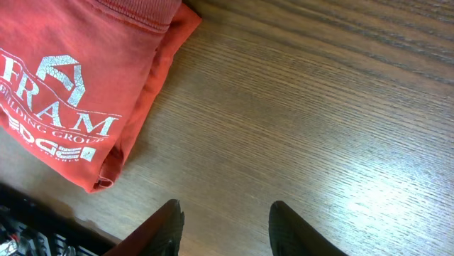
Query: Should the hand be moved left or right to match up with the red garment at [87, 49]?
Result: From what I can see, left.
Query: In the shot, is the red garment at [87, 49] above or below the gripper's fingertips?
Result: The red garment at [87, 49] appears above the gripper's fingertips in the shot.
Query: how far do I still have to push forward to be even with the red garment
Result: It's 80 mm.
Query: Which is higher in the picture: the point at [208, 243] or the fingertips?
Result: The fingertips are higher in the picture.
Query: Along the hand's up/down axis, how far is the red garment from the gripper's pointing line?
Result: Around 56 mm up, I think.
